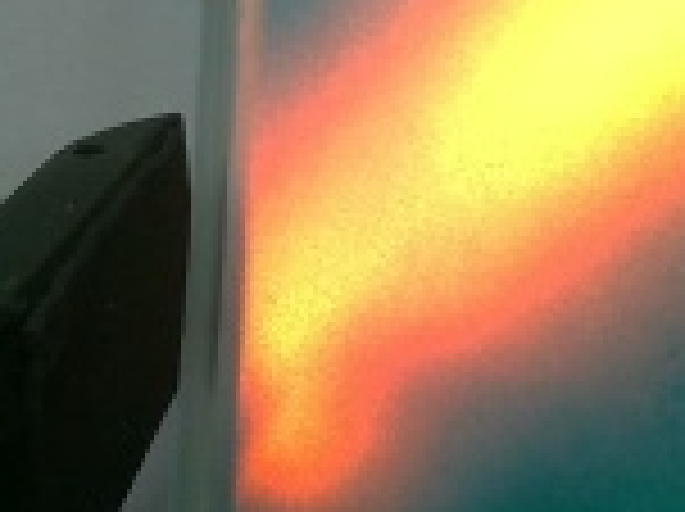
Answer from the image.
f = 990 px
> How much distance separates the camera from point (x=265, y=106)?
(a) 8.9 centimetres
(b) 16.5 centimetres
a
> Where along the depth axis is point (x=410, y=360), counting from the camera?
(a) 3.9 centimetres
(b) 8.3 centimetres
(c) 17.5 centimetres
b
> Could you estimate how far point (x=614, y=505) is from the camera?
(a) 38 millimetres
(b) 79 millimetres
b
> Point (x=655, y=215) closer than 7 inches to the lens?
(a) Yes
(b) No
a
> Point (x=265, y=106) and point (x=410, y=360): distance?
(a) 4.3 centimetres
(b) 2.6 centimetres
b
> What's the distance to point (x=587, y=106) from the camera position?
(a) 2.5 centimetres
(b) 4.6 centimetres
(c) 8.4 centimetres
c
